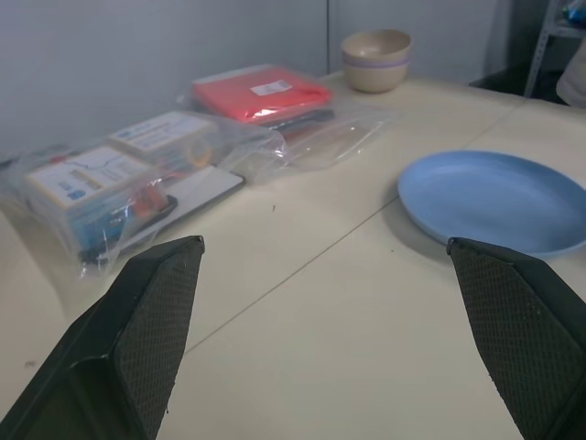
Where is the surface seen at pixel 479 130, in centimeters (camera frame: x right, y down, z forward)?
(28.7, -13.9, 55.5)

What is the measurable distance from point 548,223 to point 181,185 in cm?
40.7

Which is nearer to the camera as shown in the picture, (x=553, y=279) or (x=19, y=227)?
(x=553, y=279)

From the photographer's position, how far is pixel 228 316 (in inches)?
12.11

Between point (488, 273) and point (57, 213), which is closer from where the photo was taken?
point (488, 273)

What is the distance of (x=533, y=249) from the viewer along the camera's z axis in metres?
0.335

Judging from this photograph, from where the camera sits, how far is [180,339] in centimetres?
8.2

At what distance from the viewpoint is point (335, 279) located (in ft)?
1.091

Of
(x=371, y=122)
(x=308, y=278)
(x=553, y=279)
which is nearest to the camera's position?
(x=553, y=279)

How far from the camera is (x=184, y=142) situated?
0.459 metres

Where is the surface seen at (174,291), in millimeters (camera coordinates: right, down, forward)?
(-26, 16, 80)

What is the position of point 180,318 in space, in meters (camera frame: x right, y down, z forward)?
(-0.026, 0.023, 0.083)

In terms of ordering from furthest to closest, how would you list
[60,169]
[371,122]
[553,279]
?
[371,122] → [60,169] → [553,279]

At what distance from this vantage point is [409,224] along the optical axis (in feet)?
1.256

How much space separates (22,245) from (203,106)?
329mm

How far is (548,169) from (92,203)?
1.651ft

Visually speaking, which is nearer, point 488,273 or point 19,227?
point 488,273

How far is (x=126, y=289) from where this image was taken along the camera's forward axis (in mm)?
69

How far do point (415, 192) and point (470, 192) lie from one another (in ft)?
0.213

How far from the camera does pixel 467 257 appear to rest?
92mm

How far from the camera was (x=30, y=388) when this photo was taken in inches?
2.19

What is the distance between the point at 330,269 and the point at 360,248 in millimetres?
41

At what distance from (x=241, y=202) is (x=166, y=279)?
0.369 metres
